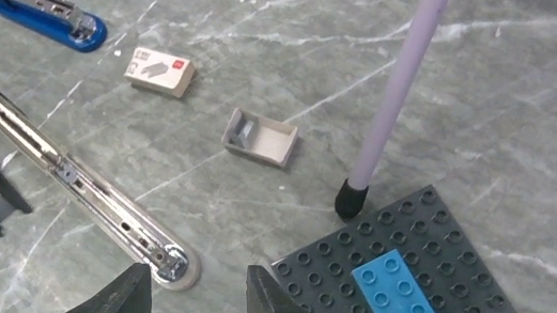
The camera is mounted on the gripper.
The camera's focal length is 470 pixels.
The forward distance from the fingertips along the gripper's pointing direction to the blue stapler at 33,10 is 0.355 m.
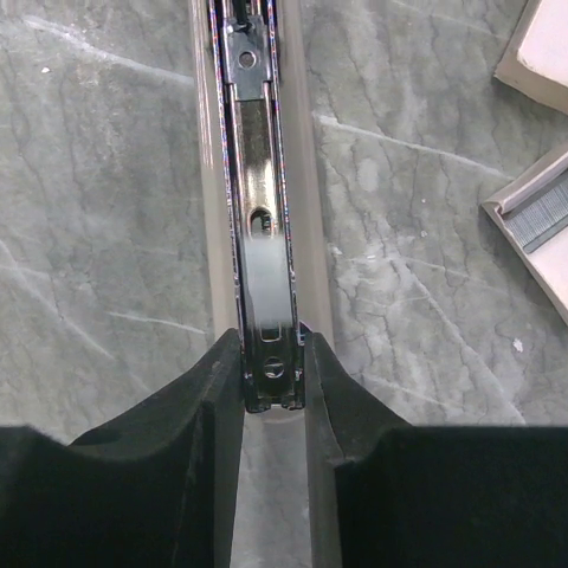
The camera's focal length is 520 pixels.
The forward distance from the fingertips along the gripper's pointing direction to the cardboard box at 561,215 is 0.036 m.
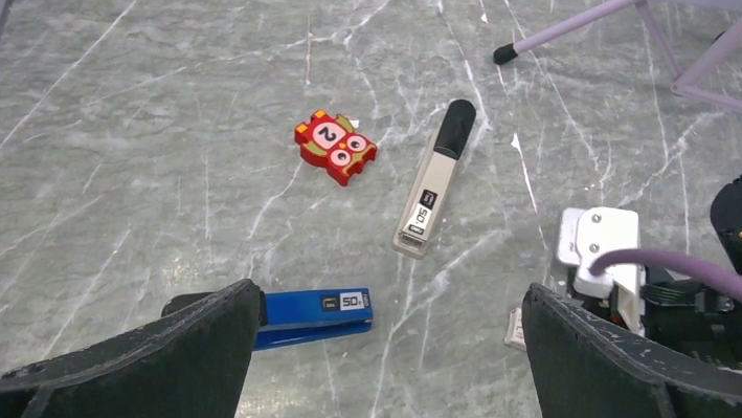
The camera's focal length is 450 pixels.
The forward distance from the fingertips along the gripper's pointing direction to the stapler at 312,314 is 0.081 m.
